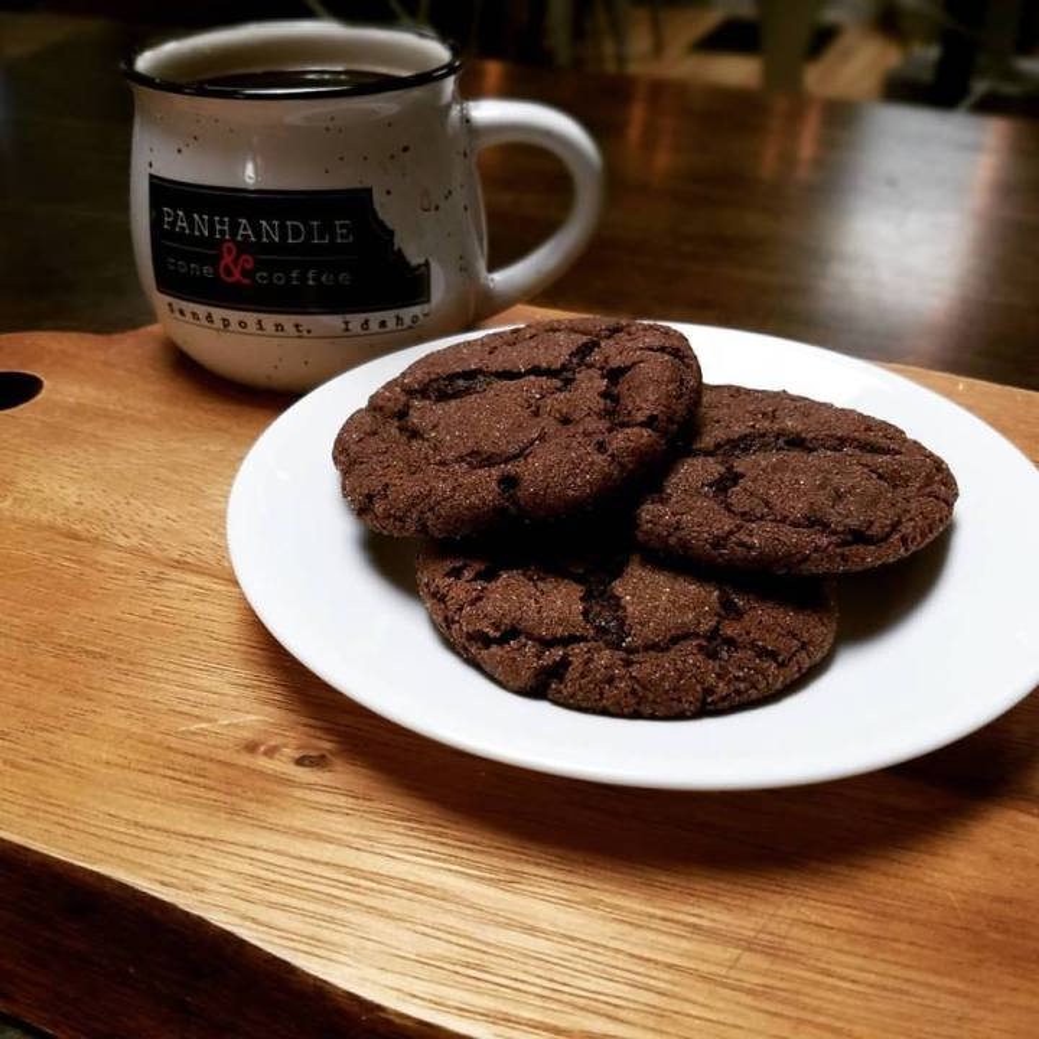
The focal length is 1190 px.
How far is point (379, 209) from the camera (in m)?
0.313
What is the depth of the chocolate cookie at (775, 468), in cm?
23.3
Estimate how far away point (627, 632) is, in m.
0.216
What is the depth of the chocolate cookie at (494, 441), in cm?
24.6
